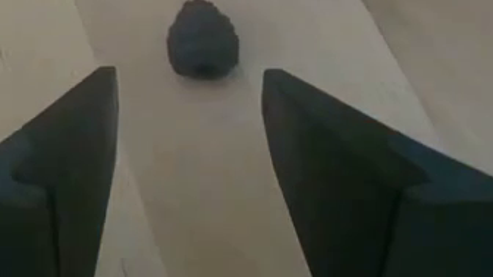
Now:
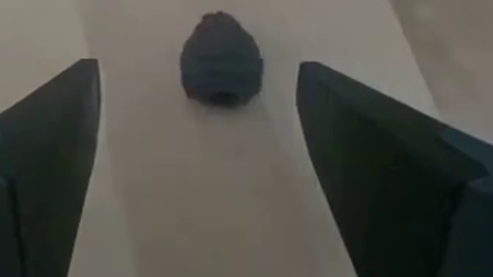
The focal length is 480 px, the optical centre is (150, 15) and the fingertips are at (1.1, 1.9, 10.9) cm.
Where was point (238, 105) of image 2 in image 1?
[219, 77]
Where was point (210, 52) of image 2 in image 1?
[192, 34]
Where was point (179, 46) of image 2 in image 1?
[165, 31]
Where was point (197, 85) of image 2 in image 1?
[183, 63]
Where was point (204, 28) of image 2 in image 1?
[185, 14]
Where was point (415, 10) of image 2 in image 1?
out of view
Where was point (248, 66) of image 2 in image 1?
[226, 43]
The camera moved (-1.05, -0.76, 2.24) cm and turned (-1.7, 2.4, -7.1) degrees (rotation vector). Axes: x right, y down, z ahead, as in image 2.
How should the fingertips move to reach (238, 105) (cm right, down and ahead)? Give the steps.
Match in image 1: (219, 77)
Lens distortion: small
With the camera's turn undone = (219, 77) rotated by (1.7, -2.4, 7.1) degrees = (191, 69)
Parallax in x = 191 − 238 = -47 px
Pixels from centre = 191 − 150 = 41 px
Depth = (focal length × move right − pixels from centre × move ahead) ÷ parallax = (480 × (-1.05) − 41 × 2.24) ÷ (-47) = (-504 − 91.84) ÷ (-47) = -595.84 ÷ (-47) = 12.7 cm
Right of the camera = (x − centre x) × depth ÷ focal length = (238 − 150) × 12.7 ÷ 480 = 2.3 cm
Down from the camera = (y − centre y) × depth ÷ focal length = (105 − 15) × 12.7 ÷ 480 = 2.4 cm
From the fingertips = (right, down, depth) − fingertips = (2.3, 2.4, 12.7) − (1.1, 1.9, 10.9) = (1.2, 0.5, 1.8) cm
Between the fingers? maybe
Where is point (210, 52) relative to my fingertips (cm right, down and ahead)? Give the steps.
Match in image 1: (192, 34)
Lens distortion: small
With the camera's turn undone = (192, 34) rotated by (1.7, -2.4, 7.1) degrees = (170, 24)
Parallax in x = 170 − 210 = -40 px
Pixels from centre = 170 − 150 = 20 px
Depth = (focal length × move right − pixels from centre × move ahead) ÷ parallax = (480 × (-1.05) − 20 × 2.24) ÷ (-40) = (-504 − 44.8) ÷ (-40) = -548.8 ÷ (-40) = 13.7 cm
Right of the camera = (x − centre x) × depth ÷ focal length = (210 − 150) × 13.7 ÷ 480 = 1.7 cm
Down from the camera = (y − centre y) × depth ÷ focal length = (52 − 15) × 13.7 ÷ 480 = 1.1 cm
From the fingertips = (right, down, depth) − fingertips = (1.7, 1.1, 13.7) − (1.1, 1.9, 10.9) = (0.6, -0.8, 2.8) cm
Between the fingers? no
